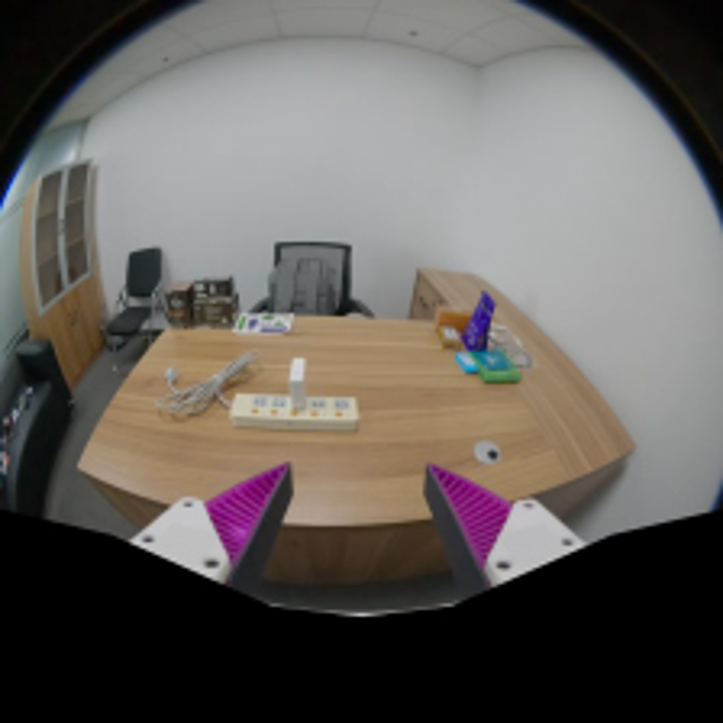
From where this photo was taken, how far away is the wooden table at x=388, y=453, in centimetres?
approximately 53.5 cm

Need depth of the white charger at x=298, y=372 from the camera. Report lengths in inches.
approximately 20.9 in

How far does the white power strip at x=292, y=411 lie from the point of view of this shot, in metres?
approximately 0.554 m

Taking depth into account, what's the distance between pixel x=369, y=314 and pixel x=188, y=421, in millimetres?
approximately 997 mm

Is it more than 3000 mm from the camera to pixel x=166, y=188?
no

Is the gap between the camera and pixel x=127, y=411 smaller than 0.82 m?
yes

